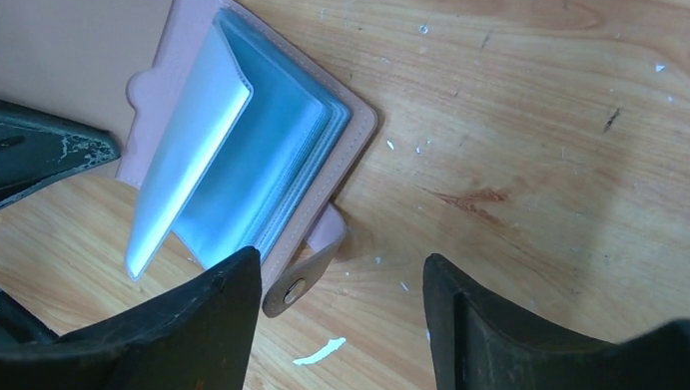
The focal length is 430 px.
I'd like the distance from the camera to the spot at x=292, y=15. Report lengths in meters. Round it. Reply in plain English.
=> From where the picture was taken, the spot at x=292, y=15 is about 0.17 m away.
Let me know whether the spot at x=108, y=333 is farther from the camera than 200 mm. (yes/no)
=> No.
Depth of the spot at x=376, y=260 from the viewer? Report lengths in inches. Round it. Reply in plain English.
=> The spot at x=376, y=260 lies at roughly 7 in from the camera.
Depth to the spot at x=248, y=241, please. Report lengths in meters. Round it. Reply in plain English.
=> The z-distance from the camera to the spot at x=248, y=241 is 0.17 m.
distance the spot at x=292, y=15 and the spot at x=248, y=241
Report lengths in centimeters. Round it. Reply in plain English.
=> Between the spot at x=292, y=15 and the spot at x=248, y=241, the distance is 9 cm.
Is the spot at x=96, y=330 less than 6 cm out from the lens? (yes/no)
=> No.
